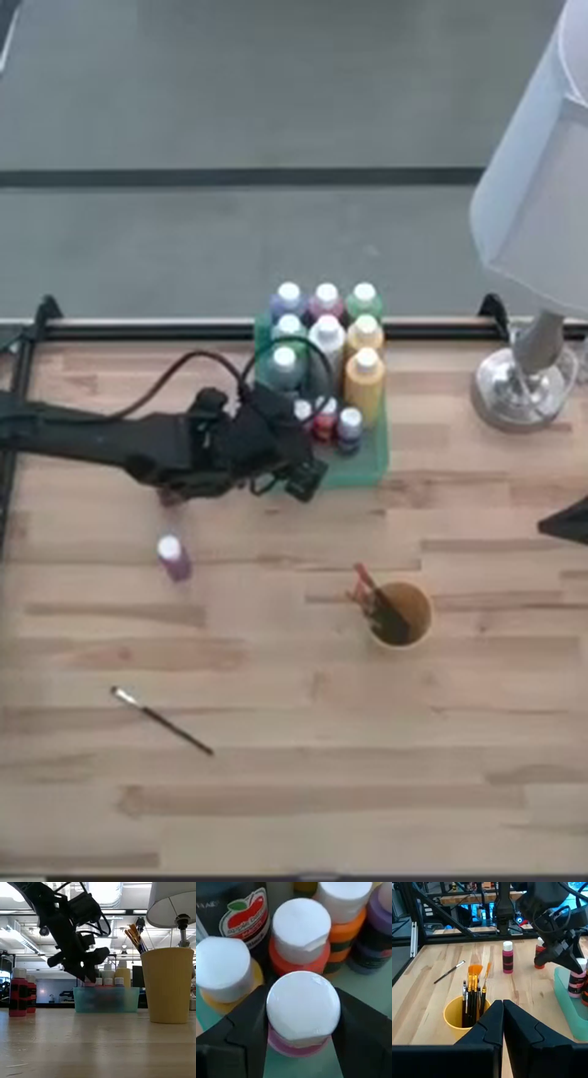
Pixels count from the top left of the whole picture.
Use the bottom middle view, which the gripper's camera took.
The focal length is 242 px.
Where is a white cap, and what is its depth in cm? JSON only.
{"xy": [302, 1014], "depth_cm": 8.6}
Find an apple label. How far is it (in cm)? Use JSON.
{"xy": [245, 915], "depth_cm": 11.1}
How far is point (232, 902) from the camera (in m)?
0.10
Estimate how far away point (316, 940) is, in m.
0.11
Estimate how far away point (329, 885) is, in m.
0.12
